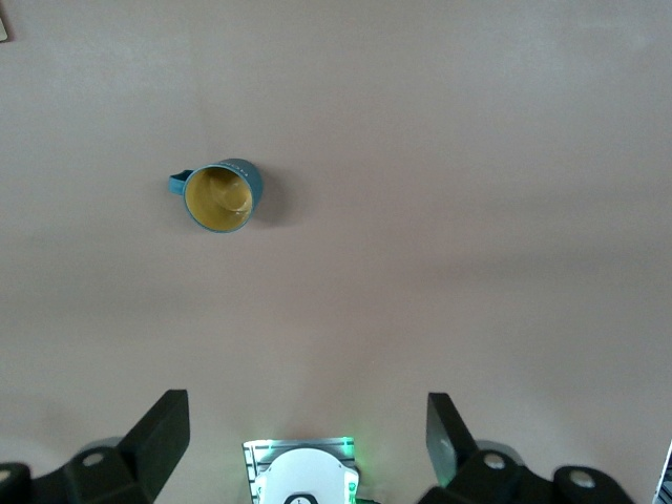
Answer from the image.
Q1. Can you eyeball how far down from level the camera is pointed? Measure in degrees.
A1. 71

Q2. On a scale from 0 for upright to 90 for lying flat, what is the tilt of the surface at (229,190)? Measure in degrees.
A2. 89

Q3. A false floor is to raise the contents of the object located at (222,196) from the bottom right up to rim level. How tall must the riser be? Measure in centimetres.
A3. 9.1

